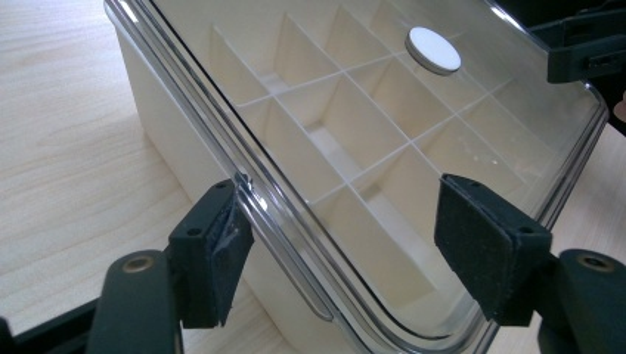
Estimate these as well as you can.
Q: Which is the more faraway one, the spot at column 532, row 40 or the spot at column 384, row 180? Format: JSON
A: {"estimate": "spot at column 532, row 40"}
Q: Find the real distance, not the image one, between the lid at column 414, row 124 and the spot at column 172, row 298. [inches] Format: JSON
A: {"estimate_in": 8.6}
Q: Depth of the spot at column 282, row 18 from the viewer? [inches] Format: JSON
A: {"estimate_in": 8.7}
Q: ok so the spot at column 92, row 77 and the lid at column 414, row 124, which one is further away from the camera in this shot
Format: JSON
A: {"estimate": "lid at column 414, row 124"}
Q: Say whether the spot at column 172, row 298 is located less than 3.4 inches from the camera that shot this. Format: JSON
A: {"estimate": true}
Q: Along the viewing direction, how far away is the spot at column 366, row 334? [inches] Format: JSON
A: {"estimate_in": 2.9}
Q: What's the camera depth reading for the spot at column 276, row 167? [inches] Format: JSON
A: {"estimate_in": 3.5}
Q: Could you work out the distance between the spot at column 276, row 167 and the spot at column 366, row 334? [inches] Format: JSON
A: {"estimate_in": 1.9}
